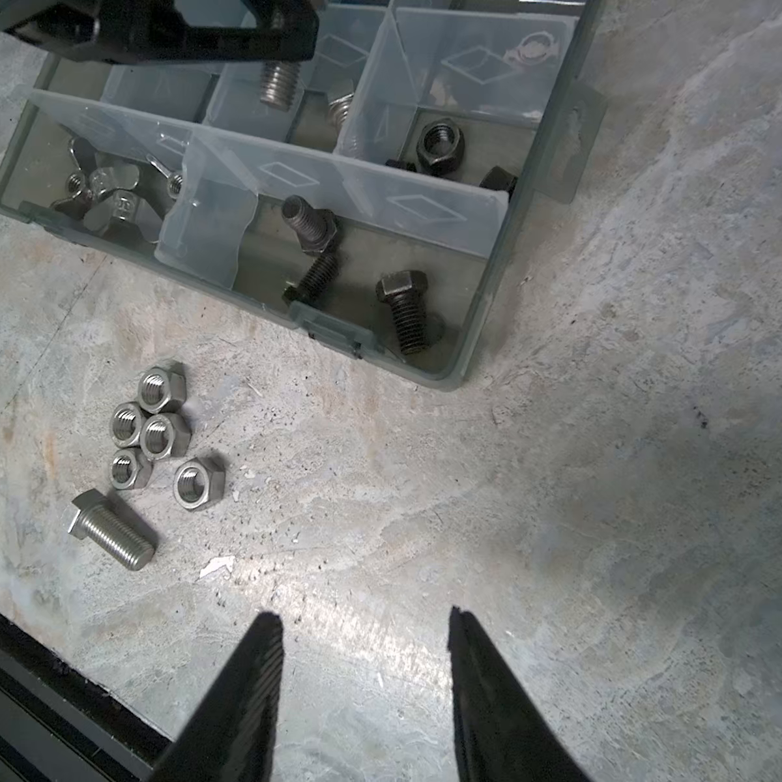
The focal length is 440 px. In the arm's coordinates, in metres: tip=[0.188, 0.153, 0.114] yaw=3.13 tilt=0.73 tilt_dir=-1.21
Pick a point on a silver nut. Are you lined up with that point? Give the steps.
Silver nut: at (163, 386)
Going straight down, the gripper lands at: (433, 553)
Offset right in the image ≈ -0.155 m
Offset up in the image ≈ 0.082 m
Image right, in the arm's axes = (cos(yaw), sin(yaw)) = (cos(3.13), sin(3.13)) = (-1.000, 0.012)
Image up, in the arm's axes = (-sin(yaw), cos(yaw)) = (-0.012, -1.000)
Move = offset right × image right + offset up × image up = -0.155 × (-1.000, 0.012) + 0.082 × (-0.012, -1.000) = (0.154, -0.084) m
Target = tip + move = (0.188, 0.153) + (0.154, -0.084) = (0.342, 0.069) m
Length of the move = √(0.154² + (-0.084)²) = 0.175 m
Lined up (within 0.02 m)? 0.175 ≥ 0.02, so no
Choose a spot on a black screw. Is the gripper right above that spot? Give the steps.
Black screw: at (402, 286)
Going straight down, the gripper lands at: (433, 553)
Offset right in the image ≈ -0.005 m
Offset up in the image ≈ 0.110 m
Image right, in the arm's axes = (cos(yaw), sin(yaw)) = (cos(3.13), sin(3.13)) = (-1.000, 0.012)
Image up, in the arm's axes = (-sin(yaw), cos(yaw)) = (-0.012, -1.000)
Move = offset right × image right + offset up × image up = -0.005 × (-1.000, 0.012) + 0.110 × (-0.012, -1.000) = (0.004, -0.110) m
Target = tip + move = (0.188, 0.153) + (0.004, -0.110) = (0.192, 0.043) m
Length of the move = √(0.004² + (-0.110)²) = 0.110 m
Lined up (within 0.02 m)? 0.110 ≥ 0.02, so no
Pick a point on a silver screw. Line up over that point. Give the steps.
Silver screw: at (93, 522)
Going straight down, the gripper lands at: (433, 553)
Offset right in the image ≈ -0.183 m
Offset up in the image ≈ 0.011 m
Image right, in the arm's axes = (cos(yaw), sin(yaw)) = (cos(3.13), sin(3.13)) = (-1.000, 0.012)
Image up, in the arm's axes = (-sin(yaw), cos(yaw)) = (-0.012, -1.000)
Move = offset right × image right + offset up × image up = -0.183 × (-1.000, 0.012) + 0.011 × (-0.012, -1.000) = (0.183, -0.013) m
Target = tip + move = (0.188, 0.153) + (0.183, -0.013) = (0.371, 0.140) m
Length of the move = √(0.183² + (-0.013)²) = 0.183 m
Lined up to begin with (within 0.02 m)? 0.183 ≥ 0.02, so no
